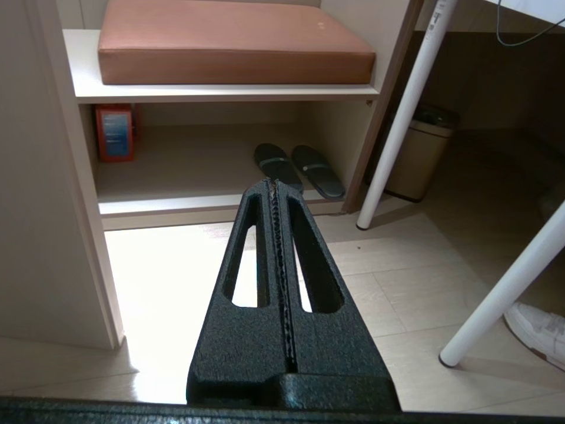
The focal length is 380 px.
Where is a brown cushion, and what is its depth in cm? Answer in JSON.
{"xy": [173, 42], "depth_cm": 90.1}
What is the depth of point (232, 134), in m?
1.452
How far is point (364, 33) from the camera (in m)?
1.045
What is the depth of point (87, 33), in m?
1.115
